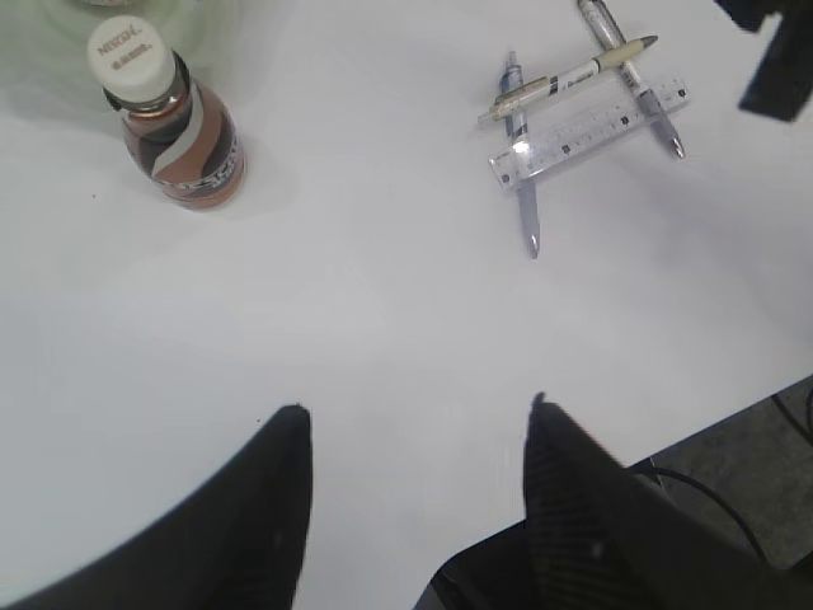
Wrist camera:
Between saying the beige pen at (x=543, y=88) is on the photo's right and saying it is on the photo's left, which is the mistake, the second or the first? the second
Pushed sideways the short way to the frame's border, which border does the grey pen at (x=605, y=19) hit, right or left? right
Would an arrow drawn from the gripper pointing away from the grey pen at (x=605, y=19) aim to the left or right? left
If the beige pen at (x=543, y=88) slid straight toward the gripper, which way would it move across this image, left or right? left
